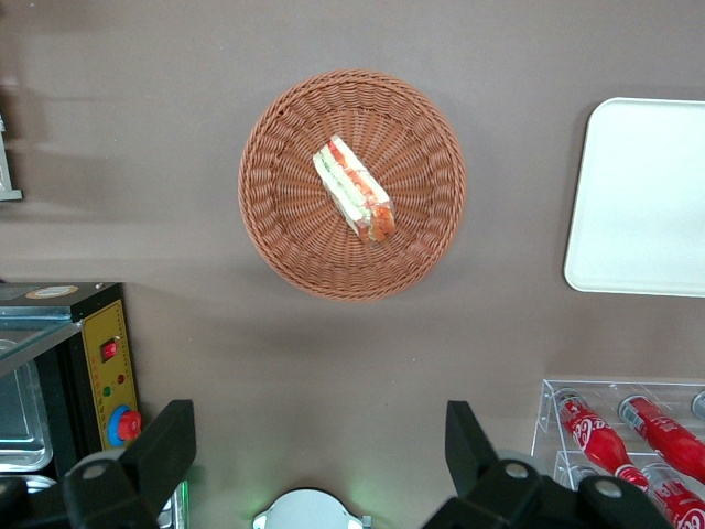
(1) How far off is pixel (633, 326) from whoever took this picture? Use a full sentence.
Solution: Relative to the camera, pixel (633, 326) sits at a depth of 0.642m.
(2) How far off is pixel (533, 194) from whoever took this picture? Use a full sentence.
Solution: Relative to the camera, pixel (533, 194) sits at a depth of 0.599m.
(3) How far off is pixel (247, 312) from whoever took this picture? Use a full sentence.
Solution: Relative to the camera, pixel (247, 312) sits at a depth of 0.654m.
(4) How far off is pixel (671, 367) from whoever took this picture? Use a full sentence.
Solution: Relative to the camera, pixel (671, 367) sits at a depth of 0.656m.
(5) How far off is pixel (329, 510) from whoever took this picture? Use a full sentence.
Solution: Relative to the camera, pixel (329, 510) sits at a depth of 0.689m.
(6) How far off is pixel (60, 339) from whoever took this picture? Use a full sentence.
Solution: Relative to the camera, pixel (60, 339) sits at a depth of 0.509m.
